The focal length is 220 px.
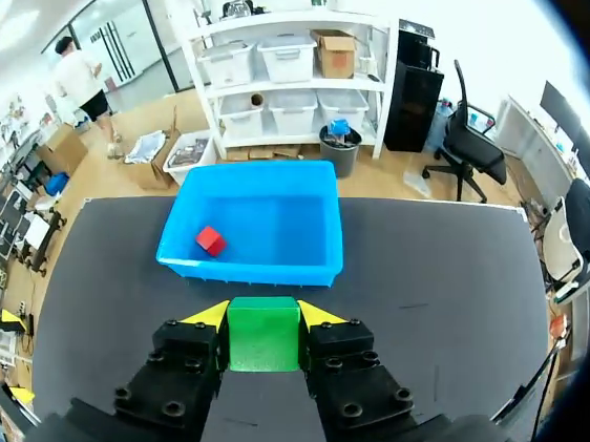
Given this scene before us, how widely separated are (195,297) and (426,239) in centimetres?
35.7

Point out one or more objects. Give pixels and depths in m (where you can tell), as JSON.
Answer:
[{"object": "red cube", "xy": [210, 241], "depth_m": 0.291}, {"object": "box", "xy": [254, 262]}, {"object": "green cube", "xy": [262, 334], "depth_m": 0.090}]

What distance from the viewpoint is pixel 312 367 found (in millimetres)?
68

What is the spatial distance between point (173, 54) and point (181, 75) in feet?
1.262

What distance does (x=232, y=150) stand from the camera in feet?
5.101

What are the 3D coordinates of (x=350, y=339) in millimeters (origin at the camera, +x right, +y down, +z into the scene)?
(22, 44, 73)

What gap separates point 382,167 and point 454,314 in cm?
132.1

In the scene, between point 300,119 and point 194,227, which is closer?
point 194,227

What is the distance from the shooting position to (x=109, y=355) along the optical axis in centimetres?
20.6

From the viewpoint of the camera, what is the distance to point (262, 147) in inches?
59.73

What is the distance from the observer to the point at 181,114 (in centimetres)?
200.6

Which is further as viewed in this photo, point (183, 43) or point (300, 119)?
point (300, 119)

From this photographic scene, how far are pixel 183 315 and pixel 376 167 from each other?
56.49 inches

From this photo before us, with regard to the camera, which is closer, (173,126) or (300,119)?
(300,119)

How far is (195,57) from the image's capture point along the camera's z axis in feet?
3.021

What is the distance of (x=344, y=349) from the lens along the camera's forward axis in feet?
0.236

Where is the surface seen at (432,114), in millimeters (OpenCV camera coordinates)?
(972, -731, 1202)

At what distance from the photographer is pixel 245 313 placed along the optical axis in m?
0.092
